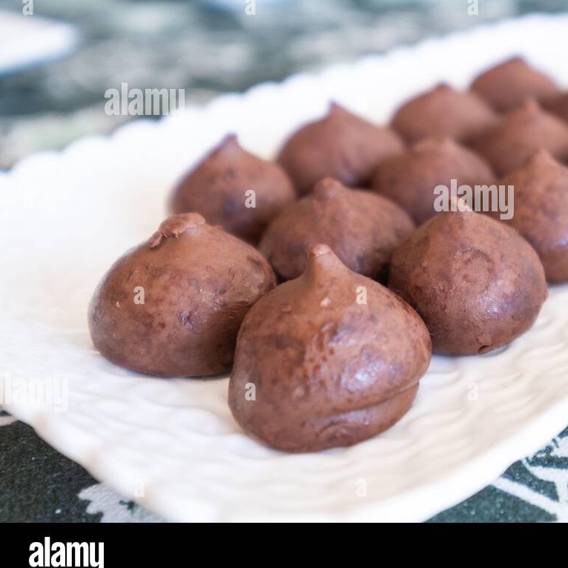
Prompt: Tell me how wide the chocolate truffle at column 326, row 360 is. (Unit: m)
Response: 0.04 m

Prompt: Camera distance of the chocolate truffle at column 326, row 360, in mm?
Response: 251 mm

